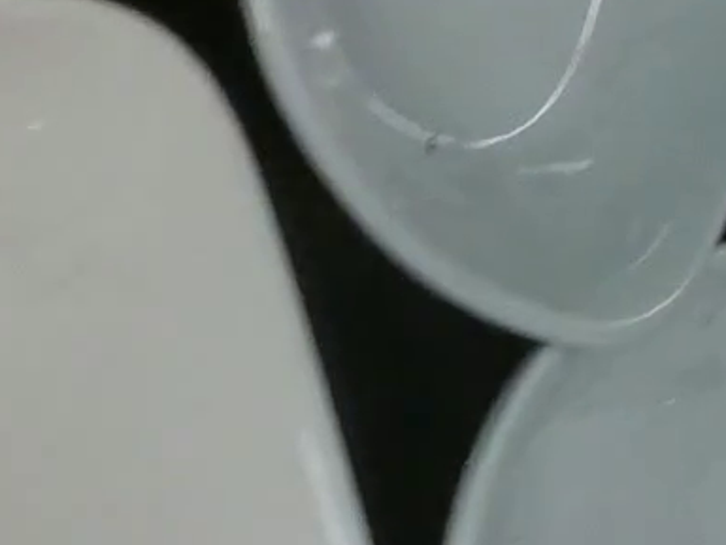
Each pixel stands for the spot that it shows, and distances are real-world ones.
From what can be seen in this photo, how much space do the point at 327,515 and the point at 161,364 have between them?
0.039m

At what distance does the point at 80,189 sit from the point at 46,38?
0.81 inches

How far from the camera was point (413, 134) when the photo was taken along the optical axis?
26.8 cm

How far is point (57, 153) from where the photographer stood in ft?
0.755

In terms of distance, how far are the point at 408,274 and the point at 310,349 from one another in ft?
0.088

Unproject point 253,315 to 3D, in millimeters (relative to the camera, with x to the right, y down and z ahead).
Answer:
(-16, 6, 253)

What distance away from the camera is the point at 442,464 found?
0.946 ft

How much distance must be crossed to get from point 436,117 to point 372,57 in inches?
0.63

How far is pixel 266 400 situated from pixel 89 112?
0.052m

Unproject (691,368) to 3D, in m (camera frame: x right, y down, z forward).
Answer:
(0.065, 0.019, 0.336)

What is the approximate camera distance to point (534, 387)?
0.920ft

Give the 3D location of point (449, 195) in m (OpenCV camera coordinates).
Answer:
(0.014, -0.012, 0.269)

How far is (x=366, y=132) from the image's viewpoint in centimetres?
25.7

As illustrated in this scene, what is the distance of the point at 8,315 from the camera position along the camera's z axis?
0.758 feet

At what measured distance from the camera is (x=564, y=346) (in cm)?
28.6

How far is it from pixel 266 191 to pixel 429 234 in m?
0.025

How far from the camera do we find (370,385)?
0.910 ft

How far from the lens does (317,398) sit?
0.864 ft
